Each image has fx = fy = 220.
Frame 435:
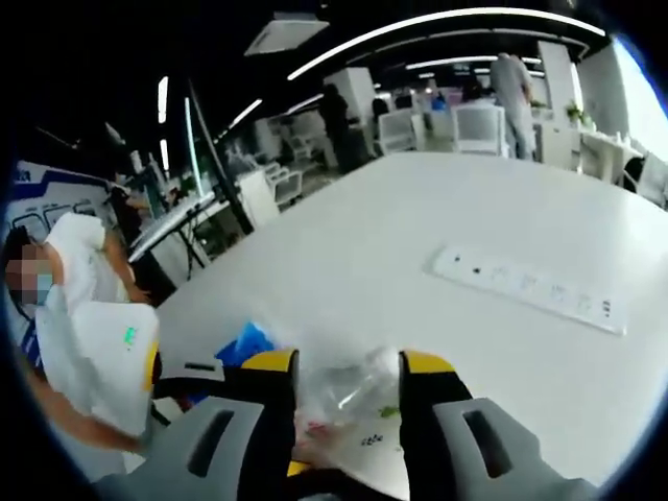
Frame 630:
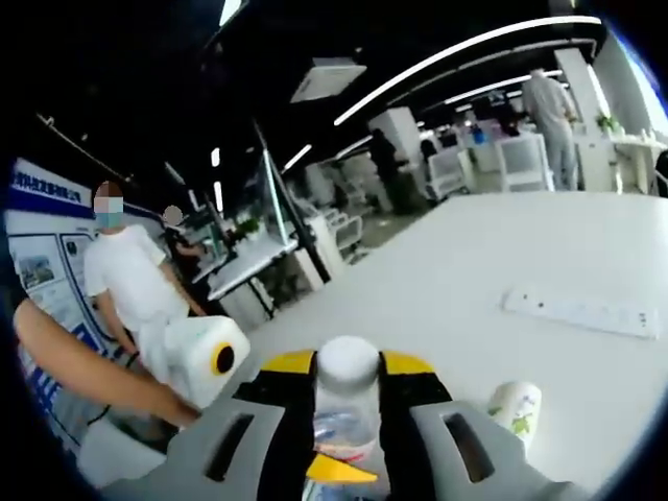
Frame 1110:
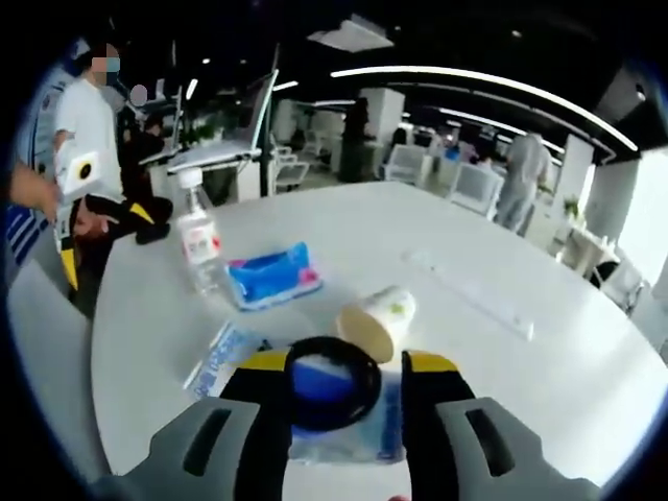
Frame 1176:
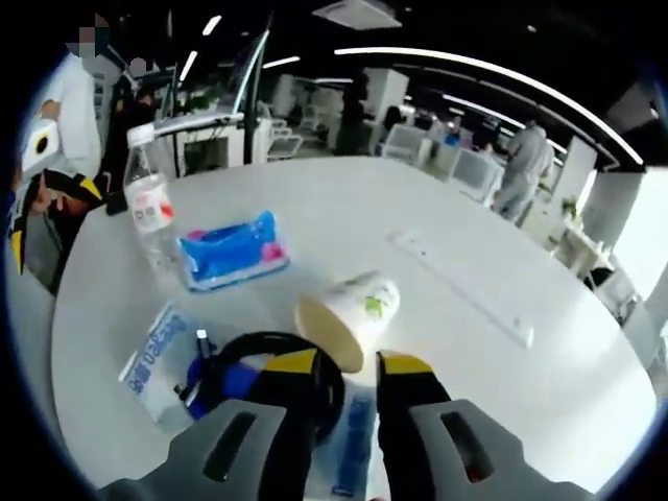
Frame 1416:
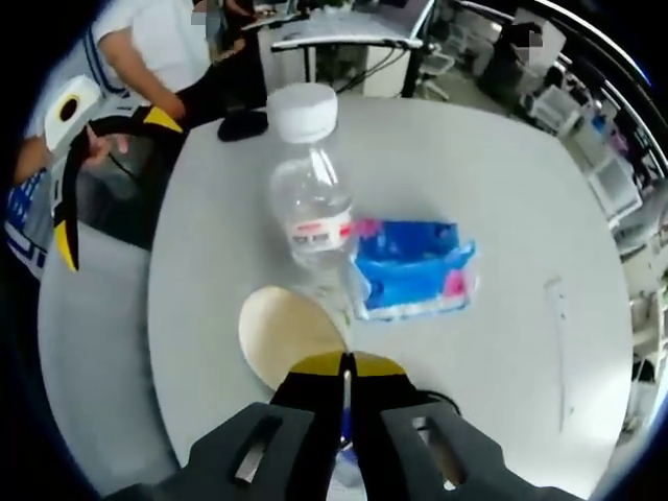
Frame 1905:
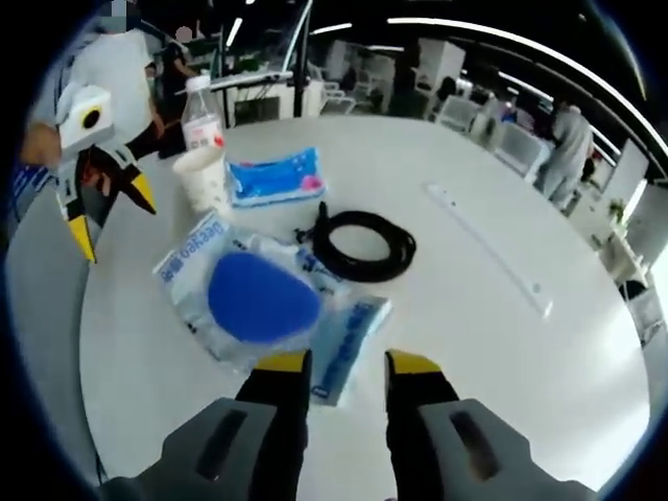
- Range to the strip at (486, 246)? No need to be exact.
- 28 cm, roughly.
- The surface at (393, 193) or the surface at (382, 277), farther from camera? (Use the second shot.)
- The surface at (393, 193) lies farther out.
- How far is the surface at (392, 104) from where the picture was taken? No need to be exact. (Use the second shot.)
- 407 cm.
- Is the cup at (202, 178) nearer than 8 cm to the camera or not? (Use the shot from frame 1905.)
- No.
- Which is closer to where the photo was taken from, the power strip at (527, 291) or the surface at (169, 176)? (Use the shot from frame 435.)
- The power strip at (527, 291) is closer to the camera.
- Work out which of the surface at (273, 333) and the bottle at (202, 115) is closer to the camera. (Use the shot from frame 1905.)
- Looks like the surface at (273, 333).
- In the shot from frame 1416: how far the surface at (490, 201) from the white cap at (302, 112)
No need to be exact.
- Estimated: 32 cm.
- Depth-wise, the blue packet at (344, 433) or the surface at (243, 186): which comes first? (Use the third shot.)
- Going with the blue packet at (344, 433).
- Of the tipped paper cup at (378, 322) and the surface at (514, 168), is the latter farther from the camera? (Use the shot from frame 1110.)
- Yes.
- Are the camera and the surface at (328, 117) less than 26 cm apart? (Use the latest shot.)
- No.
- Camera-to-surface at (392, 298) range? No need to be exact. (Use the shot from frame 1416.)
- Estimated at 21 cm.
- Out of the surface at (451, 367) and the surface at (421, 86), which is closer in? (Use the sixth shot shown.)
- Going with the surface at (451, 367).
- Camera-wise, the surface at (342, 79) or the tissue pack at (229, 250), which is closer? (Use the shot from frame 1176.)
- Should be the tissue pack at (229, 250).
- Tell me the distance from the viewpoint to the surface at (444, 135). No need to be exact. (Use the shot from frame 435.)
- The surface at (444, 135) sits about 365 cm away.
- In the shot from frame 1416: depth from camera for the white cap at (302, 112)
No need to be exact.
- The depth is 7 cm.
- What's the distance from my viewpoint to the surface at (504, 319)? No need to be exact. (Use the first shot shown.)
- That's 17 cm.
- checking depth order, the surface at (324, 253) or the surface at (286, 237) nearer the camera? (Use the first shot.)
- Pretty sure it's the surface at (324, 253).
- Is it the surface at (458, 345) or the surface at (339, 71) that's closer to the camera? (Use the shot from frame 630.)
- It's the surface at (458, 345).
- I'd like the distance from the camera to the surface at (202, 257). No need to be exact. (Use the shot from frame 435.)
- 141 cm or so.
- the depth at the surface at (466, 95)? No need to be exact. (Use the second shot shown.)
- I'd estimate 339 cm.
